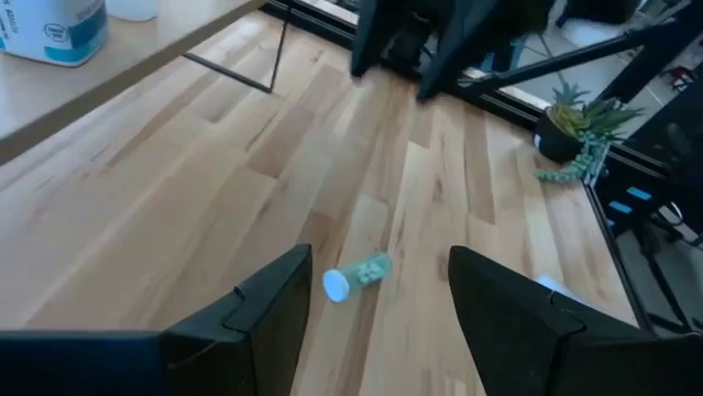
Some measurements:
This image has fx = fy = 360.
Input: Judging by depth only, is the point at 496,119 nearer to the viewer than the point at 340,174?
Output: no
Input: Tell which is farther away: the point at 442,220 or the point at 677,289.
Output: point at 677,289
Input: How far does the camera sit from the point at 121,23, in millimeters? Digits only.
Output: 215
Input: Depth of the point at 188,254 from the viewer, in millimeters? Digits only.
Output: 288
